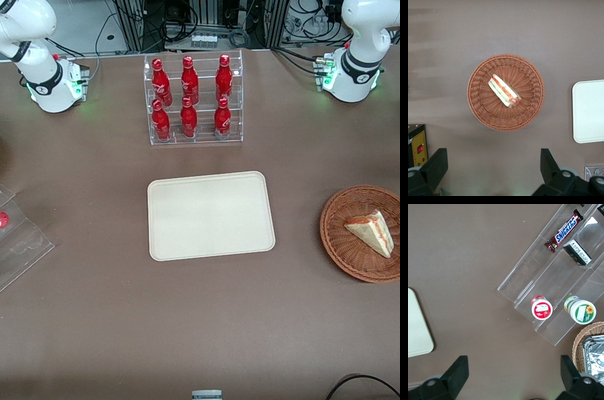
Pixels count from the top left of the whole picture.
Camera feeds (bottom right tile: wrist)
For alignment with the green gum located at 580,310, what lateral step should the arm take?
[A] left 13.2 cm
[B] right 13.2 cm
B

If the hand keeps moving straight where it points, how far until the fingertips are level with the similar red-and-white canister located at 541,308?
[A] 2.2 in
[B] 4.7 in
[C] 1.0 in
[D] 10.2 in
D

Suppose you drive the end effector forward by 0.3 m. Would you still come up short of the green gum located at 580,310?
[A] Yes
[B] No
B

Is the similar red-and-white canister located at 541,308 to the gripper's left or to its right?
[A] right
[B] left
A

